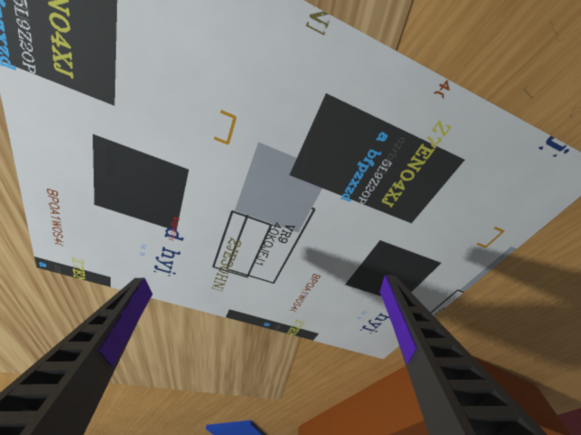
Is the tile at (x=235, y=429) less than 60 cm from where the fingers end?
Yes

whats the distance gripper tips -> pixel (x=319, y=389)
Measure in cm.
24.5 cm

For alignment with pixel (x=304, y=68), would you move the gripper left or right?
Right

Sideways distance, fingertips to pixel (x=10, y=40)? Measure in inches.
Left by 4.3 in

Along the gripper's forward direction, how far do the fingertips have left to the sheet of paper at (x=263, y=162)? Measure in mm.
58 mm

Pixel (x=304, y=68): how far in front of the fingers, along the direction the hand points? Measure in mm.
58 mm

